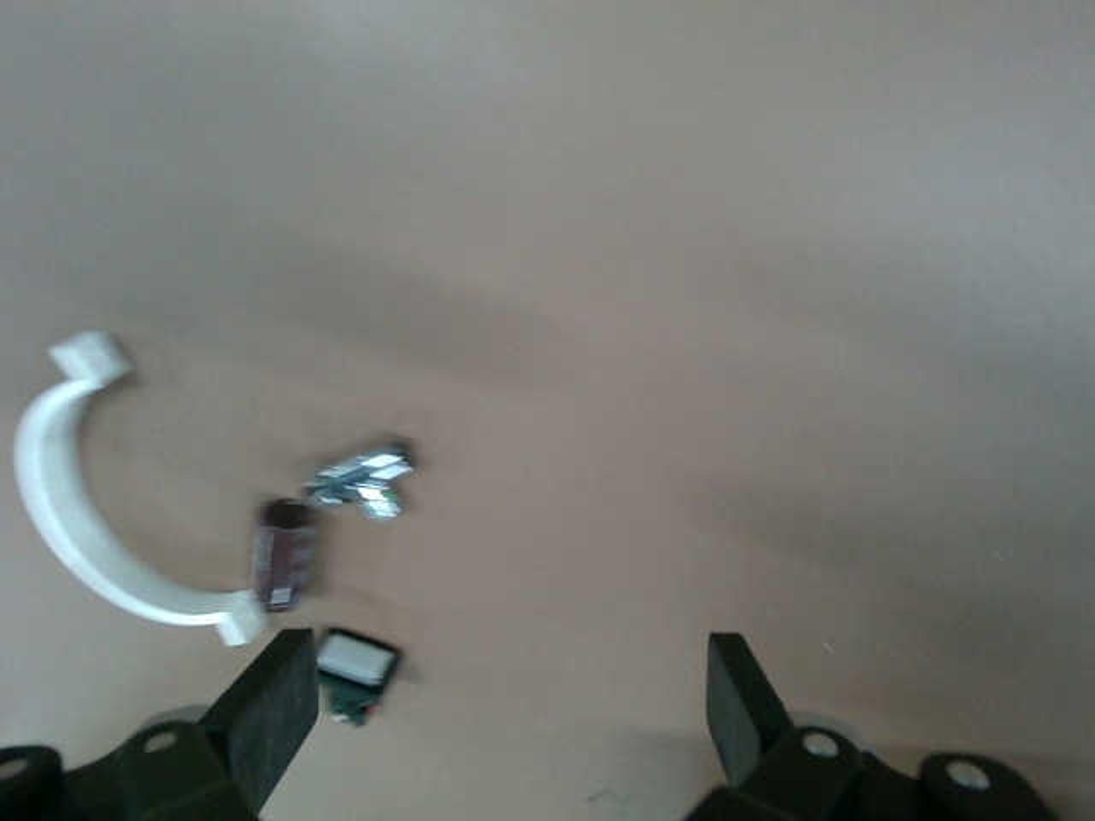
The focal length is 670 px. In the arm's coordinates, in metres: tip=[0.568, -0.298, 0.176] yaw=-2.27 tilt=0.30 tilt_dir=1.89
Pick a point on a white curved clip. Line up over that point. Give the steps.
White curved clip: at (69, 513)
Going straight down, the gripper lands at: (589, 420)
Offset right in the picture ≈ -0.317 m
Offset up in the picture ≈ -0.069 m
Picture right, in the arm's axes = (cos(yaw), sin(yaw)) = (cos(-2.27), sin(-2.27)) = (-0.644, -0.765)
Picture up, in the arm's axes = (-sin(yaw), cos(yaw)) = (0.765, -0.644)
Move = offset right × picture right + offset up × picture up = -0.317 × (-0.644, -0.765) + (-0.069) × (0.765, -0.644) = (0.151, 0.287) m
Target = tip + move = (0.568, -0.298) + (0.151, 0.287) = (0.719, -0.011) m
Length of the move = √(0.151² + 0.287²) = 0.324 m
Lined up before the move (within 0.02 m)? 0.324 ≥ 0.02, so no
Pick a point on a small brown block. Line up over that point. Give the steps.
Small brown block: at (286, 553)
Going straight down, the gripper lands at: (589, 420)
Offset right in the picture ≈ -0.165 m
Offset up in the picture ≈ -0.075 m
Picture right, in the arm's axes = (cos(yaw), sin(yaw)) = (cos(-2.27), sin(-2.27)) = (-0.644, -0.765)
Picture up, in the arm's axes = (-sin(yaw), cos(yaw)) = (0.765, -0.644)
Move = offset right × picture right + offset up × picture up = -0.165 × (-0.644, -0.765) + (-0.075) × (0.765, -0.644) = (0.049, 0.175) m
Target = tip + move = (0.568, -0.298) + (0.049, 0.175) = (0.617, -0.123) m
Length of the move = √(0.049² + 0.175²) = 0.182 m
Lined up before the move (within 0.02 m)? 0.182 ≥ 0.02, so no
